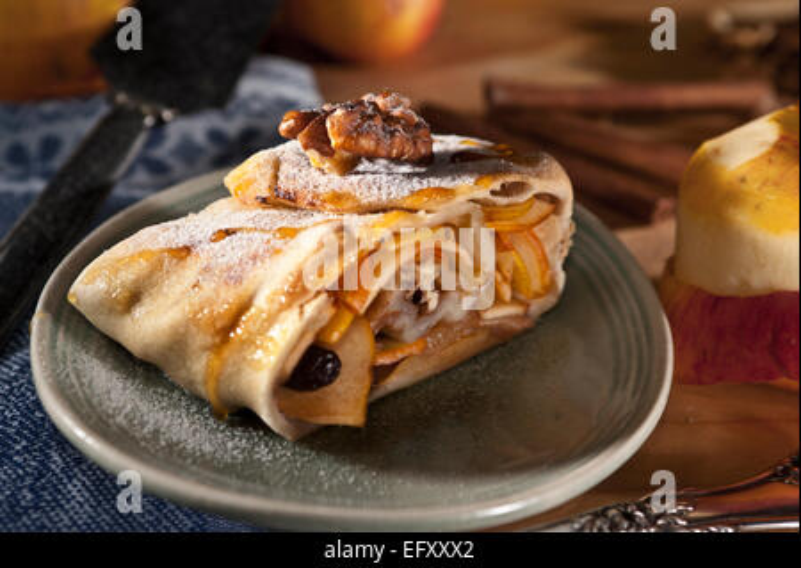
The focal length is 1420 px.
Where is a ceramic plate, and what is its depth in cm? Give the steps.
Pixel: (406, 435)
Opposite edges: (48, 408), (663, 403)
Apparent size = √((663 - 48)² + (408 - 403)²) = 615 px
True size ≈ 14.5 cm
Distance from the camera = focal length × true size / apparent size = 1420 × 14.5 / 615 = 33.5 cm
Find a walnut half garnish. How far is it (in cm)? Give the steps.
Pixel: (360, 132)
Opposite edges: (280, 132), (429, 132)
Apparent size = 429 - 280 = 149 px
True size ≈ 3.8 cm
Distance from the camera = focal length × true size / apparent size = 1420 × 3.8 / 149 = 36.2 cm
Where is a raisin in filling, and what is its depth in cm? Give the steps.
Pixel: (314, 369)
Opposite edges: (287, 387), (337, 357)
Apparent size = √((337 - 287)² + (387 - 357)²) = 58 px
True size ≈ 1.4 cm
Distance from the camera = focal length × true size / apparent size = 1420 × 1.4 / 58 = 34.3 cm
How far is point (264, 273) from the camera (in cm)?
33.5
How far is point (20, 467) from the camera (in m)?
0.331
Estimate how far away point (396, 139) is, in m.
0.357
